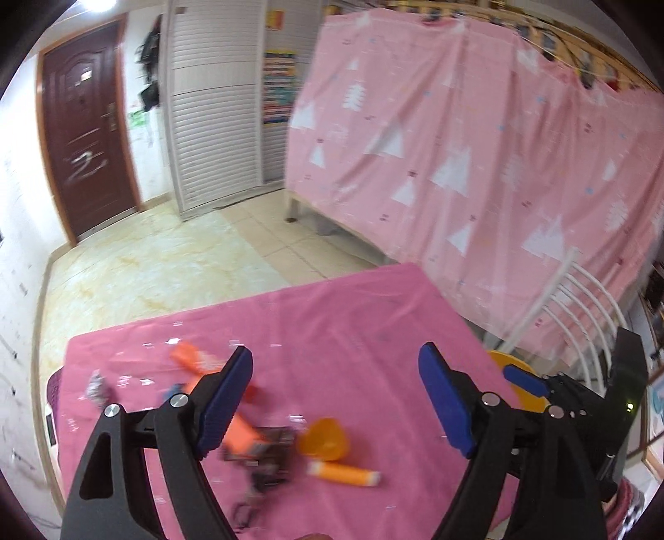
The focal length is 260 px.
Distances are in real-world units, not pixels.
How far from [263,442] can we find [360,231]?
1272 millimetres

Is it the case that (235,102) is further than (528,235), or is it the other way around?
(235,102)

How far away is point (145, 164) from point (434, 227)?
7.914 feet

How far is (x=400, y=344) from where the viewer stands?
0.30 m

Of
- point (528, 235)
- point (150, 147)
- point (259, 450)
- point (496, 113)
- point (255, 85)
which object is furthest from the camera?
point (150, 147)

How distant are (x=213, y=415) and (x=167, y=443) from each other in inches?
0.88

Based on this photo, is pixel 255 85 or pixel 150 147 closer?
pixel 255 85

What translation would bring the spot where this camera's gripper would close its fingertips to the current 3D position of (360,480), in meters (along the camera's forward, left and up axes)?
(0.041, -0.023, -0.136)

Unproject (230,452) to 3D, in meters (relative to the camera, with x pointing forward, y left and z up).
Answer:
(0.174, 0.091, -0.148)

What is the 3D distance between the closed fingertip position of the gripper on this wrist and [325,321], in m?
0.18

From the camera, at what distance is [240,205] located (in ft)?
6.59

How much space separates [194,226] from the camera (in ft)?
5.73

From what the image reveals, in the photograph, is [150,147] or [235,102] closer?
[235,102]

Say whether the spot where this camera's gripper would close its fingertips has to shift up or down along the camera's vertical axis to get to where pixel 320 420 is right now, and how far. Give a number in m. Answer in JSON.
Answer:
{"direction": "down", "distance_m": 0.092}

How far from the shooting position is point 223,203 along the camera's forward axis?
1.95m

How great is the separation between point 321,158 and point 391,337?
1.33 meters

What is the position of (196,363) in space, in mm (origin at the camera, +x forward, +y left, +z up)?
(225, 141, -83)

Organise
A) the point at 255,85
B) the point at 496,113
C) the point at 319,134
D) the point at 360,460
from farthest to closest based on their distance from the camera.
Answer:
the point at 255,85, the point at 319,134, the point at 496,113, the point at 360,460

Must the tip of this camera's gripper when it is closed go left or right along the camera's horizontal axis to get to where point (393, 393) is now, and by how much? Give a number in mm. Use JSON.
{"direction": "right", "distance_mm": 65}

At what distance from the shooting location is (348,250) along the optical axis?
160.8cm

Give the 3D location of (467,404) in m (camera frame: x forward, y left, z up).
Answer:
(0.070, -0.044, -0.041)

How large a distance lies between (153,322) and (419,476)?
0.36 meters

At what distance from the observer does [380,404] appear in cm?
24.1

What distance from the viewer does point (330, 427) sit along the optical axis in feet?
0.67

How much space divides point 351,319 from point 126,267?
1.83 metres

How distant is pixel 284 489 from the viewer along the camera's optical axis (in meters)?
0.17

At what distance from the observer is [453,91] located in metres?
0.77
